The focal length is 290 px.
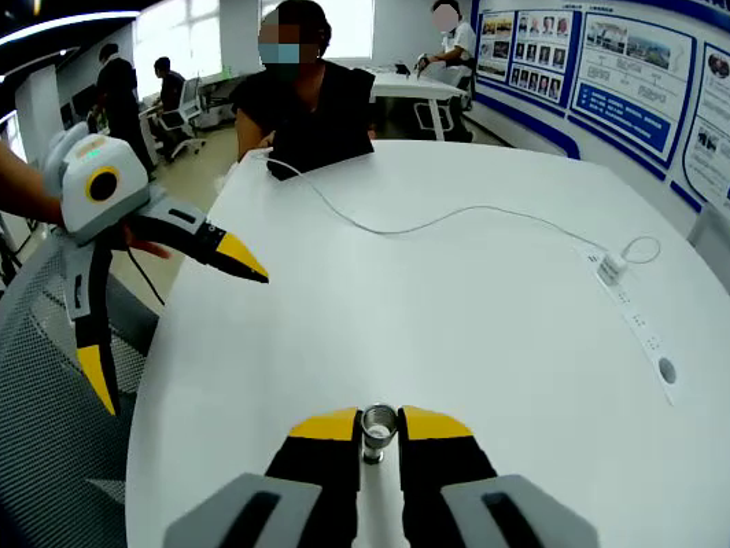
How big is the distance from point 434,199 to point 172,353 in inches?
16.39

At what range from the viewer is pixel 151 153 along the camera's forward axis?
2496mm

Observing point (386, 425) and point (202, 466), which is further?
point (202, 466)

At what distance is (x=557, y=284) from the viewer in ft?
1.00

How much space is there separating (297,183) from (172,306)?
304 millimetres

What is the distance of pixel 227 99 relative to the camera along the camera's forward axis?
11.307ft

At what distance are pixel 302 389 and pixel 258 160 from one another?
0.54 meters

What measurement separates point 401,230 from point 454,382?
218 millimetres

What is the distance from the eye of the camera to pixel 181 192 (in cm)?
215.8

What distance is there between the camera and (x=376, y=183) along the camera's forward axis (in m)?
0.48

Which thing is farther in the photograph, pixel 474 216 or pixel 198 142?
pixel 198 142

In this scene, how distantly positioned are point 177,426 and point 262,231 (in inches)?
10.66

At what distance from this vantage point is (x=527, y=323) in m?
0.27

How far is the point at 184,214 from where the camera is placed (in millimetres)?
196

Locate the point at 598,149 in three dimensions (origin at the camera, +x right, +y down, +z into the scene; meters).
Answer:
(1.939, -1.058, 1.663)

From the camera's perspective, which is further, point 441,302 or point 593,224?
point 593,224

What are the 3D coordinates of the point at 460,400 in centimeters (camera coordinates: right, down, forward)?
(7.6, 10.3, 21.1)

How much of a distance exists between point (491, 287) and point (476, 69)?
4500mm

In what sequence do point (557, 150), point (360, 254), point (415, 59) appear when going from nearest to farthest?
1. point (360, 254)
2. point (557, 150)
3. point (415, 59)

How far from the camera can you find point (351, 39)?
3.17 m

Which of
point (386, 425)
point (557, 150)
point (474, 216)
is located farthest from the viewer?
point (557, 150)

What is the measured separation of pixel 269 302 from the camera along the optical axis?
0.29 meters

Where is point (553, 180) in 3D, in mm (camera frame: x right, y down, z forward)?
(439, -221, 550)
